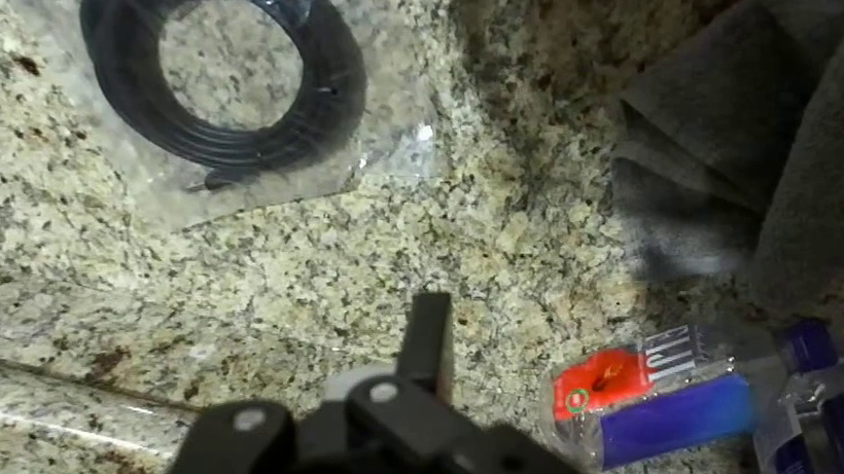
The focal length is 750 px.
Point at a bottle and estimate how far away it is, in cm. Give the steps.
Pixel: (668, 392)
Edges: (683, 325), (713, 439)
Apparent size = √((713 - 683)² + (439 - 325)²) = 118 px
Actual size ≈ 7.2 cm
Distance = focal length × actual size / apparent size = 750 × 7.2 / 118 = 45.8 cm
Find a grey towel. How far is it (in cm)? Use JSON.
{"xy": [806, 119], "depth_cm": 33.0}
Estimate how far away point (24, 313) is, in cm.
47.4
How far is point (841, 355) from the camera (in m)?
0.442
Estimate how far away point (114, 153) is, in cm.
44.1
